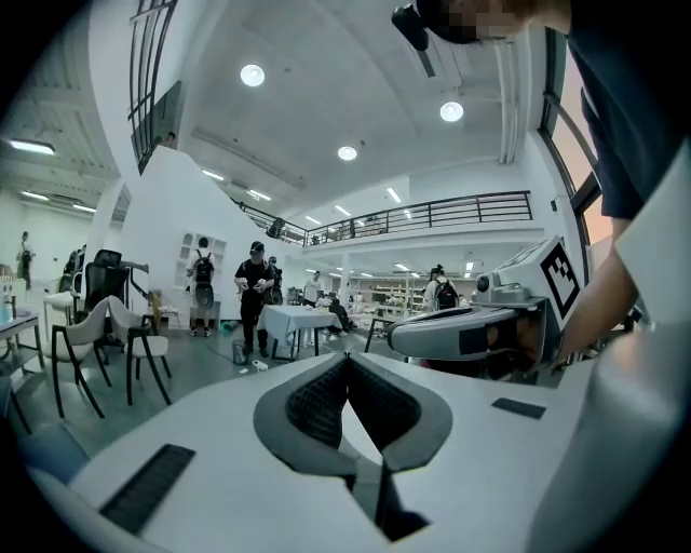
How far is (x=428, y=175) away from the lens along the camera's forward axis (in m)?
4.611

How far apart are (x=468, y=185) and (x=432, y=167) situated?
1.259 meters

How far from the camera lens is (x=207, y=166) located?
5.344 metres

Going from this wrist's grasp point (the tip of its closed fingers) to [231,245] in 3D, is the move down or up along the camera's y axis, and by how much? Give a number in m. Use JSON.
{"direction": "up", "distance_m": 0.724}

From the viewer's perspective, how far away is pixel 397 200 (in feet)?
24.568

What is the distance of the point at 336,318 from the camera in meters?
2.236

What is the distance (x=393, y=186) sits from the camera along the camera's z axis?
21.672ft

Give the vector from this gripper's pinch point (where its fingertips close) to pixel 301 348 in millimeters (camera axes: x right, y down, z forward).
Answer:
(-815, 1324, 2672)

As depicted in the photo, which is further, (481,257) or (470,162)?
(481,257)

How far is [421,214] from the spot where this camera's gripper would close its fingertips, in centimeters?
539.8

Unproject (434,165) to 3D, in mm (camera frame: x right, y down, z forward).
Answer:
(2833, -3440, 4315)

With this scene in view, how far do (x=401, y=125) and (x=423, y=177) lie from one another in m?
1.825

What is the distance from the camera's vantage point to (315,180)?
6.957 meters

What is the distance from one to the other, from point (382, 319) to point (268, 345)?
1947mm

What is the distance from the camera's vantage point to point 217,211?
3187 millimetres

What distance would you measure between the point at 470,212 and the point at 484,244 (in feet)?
3.338

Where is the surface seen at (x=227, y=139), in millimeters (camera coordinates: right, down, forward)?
(-4413, -4966, 4256)

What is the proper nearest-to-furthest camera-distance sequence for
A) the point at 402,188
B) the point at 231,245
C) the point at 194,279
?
the point at 194,279, the point at 231,245, the point at 402,188

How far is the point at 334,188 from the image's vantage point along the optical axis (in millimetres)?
6937

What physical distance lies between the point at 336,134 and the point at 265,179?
423.3 cm

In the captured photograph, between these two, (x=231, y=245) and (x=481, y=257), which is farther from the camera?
(x=481, y=257)

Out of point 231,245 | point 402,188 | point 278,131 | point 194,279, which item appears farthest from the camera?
point 402,188

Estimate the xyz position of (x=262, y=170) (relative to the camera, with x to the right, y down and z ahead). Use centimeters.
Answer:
(-362.6, -450.5, 601.4)

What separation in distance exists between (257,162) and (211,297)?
612.1 cm

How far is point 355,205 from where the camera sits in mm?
8473

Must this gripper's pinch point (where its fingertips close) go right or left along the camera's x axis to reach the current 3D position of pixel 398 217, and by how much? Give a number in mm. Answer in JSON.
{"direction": "right", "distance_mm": 1756}

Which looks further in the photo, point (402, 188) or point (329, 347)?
point (402, 188)
